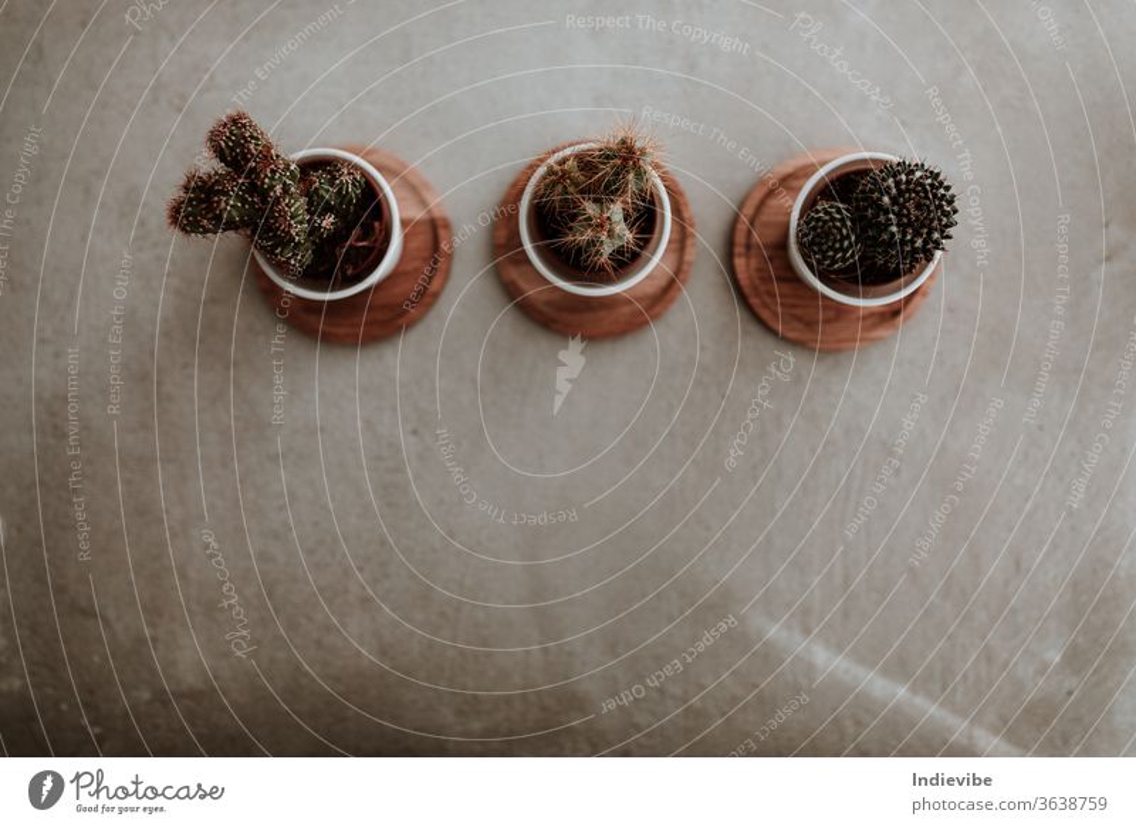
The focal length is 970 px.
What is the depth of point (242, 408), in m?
0.486
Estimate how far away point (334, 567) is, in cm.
48.8
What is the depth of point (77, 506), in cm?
48.8
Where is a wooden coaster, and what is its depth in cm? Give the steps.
Pixel: (785, 284)
Edges: (750, 191), (855, 347)
Size in pixels = √((855 - 750)² + (347 - 191)²) = 188 px
Real size ≈ 9.1 cm
Depth = focal length · real size / size in pixels = 970 · 9.1 / 188 = 47.0 cm
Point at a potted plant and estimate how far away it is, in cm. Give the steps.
Pixel: (293, 212)
Edges: (190, 169), (398, 257)
Size in pixels = √((398 - 190)² + (257 - 169)²) = 226 px
Real size ≈ 9.6 cm
Depth = focal length · real size / size in pixels = 970 · 9.6 / 226 = 41.2 cm
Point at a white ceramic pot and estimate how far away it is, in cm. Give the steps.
Pixel: (841, 286)
Edges: (821, 166), (875, 306)
Size in pixels = √((875 - 821)² + (306 - 166)²) = 150 px
Real size ≈ 6.9 cm
Depth = focal length · real size / size in pixels = 970 · 6.9 / 150 = 44.6 cm
